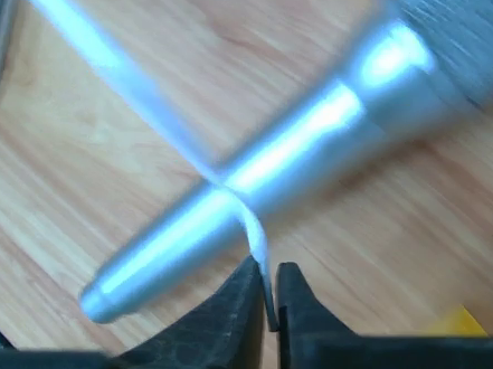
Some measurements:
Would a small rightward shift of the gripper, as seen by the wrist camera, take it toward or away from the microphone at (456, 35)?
Toward.
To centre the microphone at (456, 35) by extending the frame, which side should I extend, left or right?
Right.
